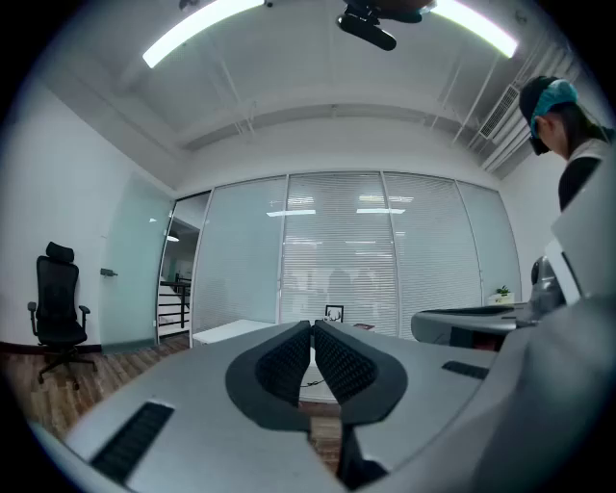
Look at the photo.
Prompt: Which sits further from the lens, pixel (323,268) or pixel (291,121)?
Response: pixel (291,121)

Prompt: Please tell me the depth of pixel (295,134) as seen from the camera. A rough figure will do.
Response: approximately 1.8 meters

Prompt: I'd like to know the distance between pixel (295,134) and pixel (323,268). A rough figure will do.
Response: approximately 1.9 meters

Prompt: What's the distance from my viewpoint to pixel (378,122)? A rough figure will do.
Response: approximately 1.7 meters

